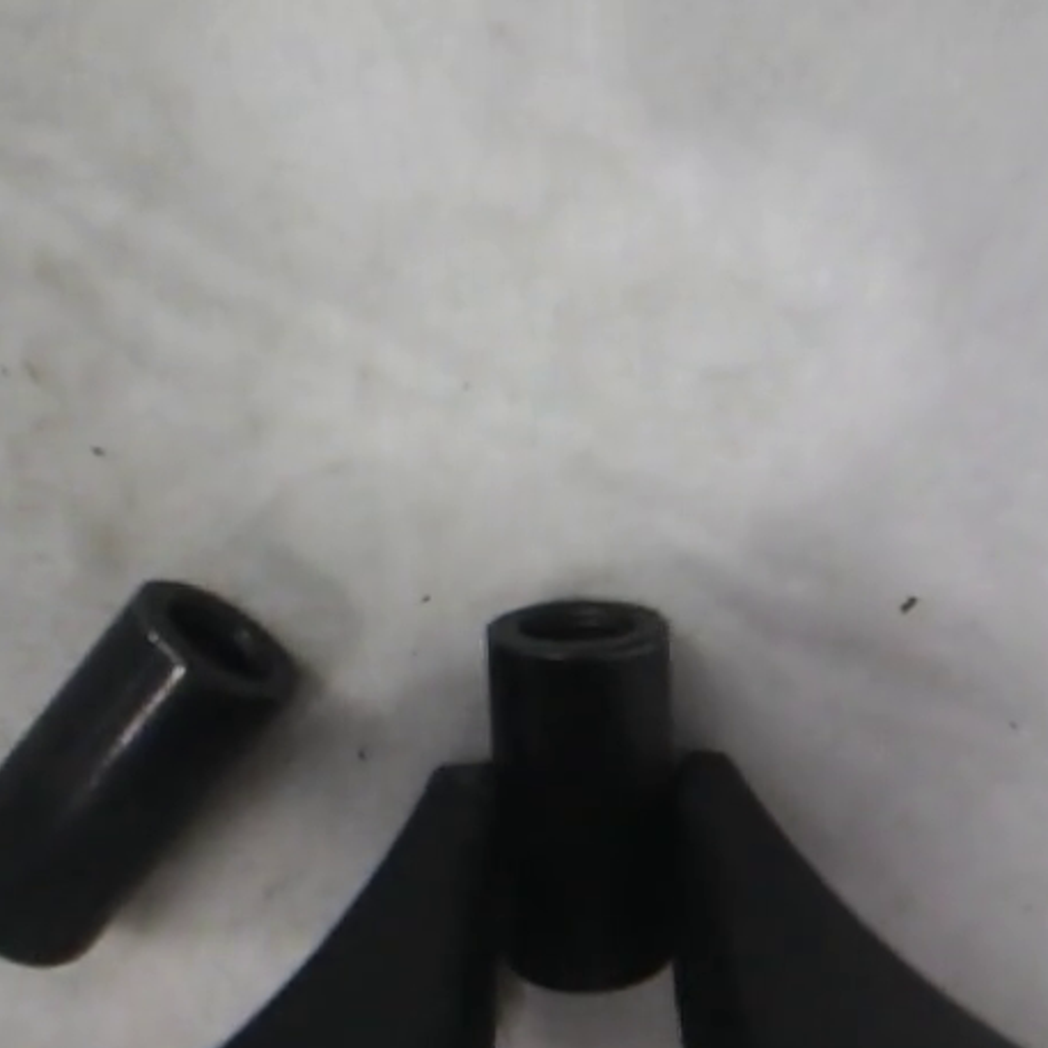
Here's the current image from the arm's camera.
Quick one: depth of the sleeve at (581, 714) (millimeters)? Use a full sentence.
The estimated depth of the sleeve at (581, 714) from the camera is 104 mm.
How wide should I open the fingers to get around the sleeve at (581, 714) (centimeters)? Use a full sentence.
The sleeve at (581, 714) is roughly 1.6 cm across.
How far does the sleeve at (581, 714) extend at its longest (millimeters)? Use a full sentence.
The actual length of the sleeve at (581, 714) is close to 38 mm.
